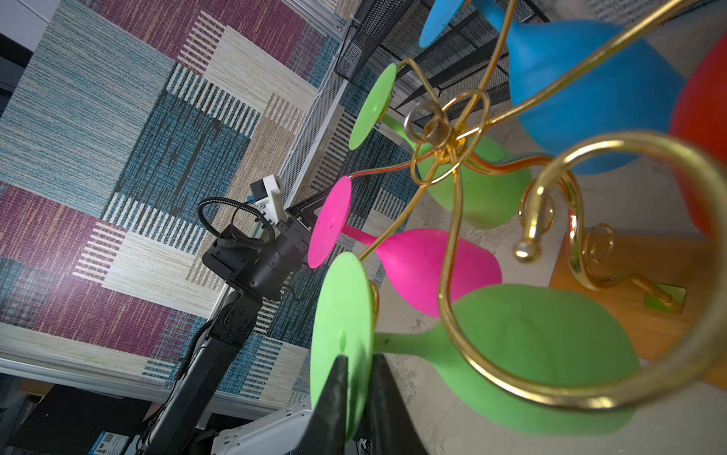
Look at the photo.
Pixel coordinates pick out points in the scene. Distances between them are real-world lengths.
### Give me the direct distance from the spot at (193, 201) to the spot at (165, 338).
~13.7 inches.

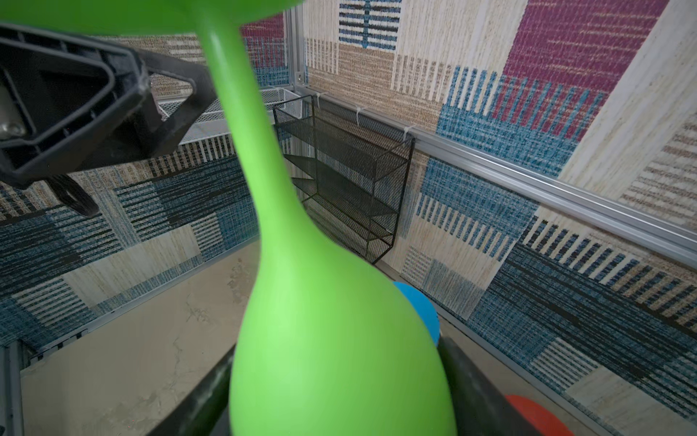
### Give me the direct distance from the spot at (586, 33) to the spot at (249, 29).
~24.4 inches.

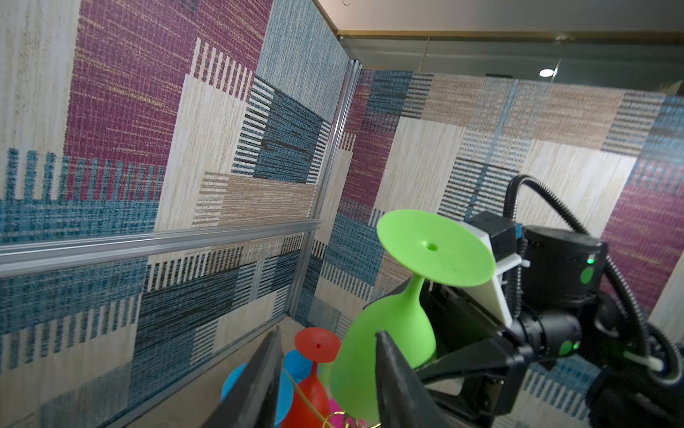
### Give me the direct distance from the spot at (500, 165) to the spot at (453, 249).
~26.1 inches.

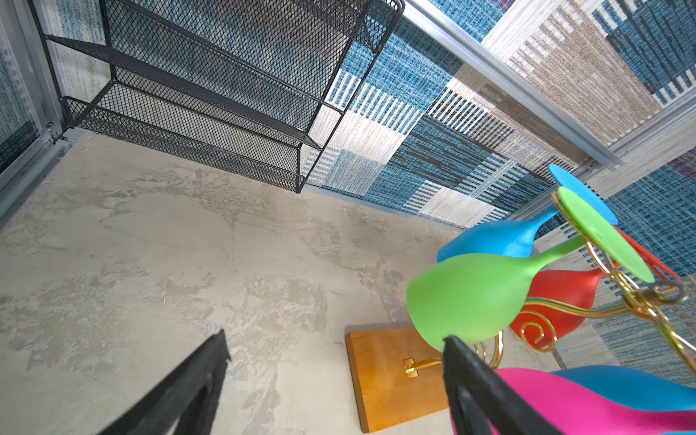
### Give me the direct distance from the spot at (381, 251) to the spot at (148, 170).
~19.2 inches.

